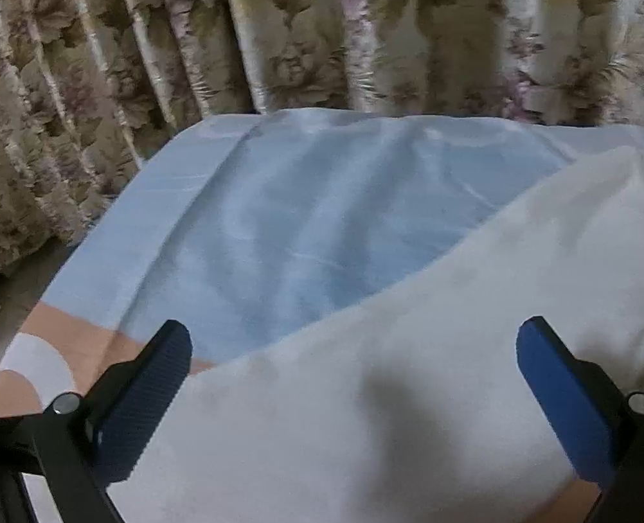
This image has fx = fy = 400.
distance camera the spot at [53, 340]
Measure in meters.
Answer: about 0.193 meters
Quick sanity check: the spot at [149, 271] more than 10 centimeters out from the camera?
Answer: yep
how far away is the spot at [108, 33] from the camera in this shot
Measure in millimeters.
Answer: about 470 millimeters
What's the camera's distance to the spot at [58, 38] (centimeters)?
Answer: about 50.5 centimeters
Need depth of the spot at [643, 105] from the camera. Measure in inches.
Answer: about 15.0 inches
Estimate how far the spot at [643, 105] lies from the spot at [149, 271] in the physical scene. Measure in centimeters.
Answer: about 60.8 centimeters
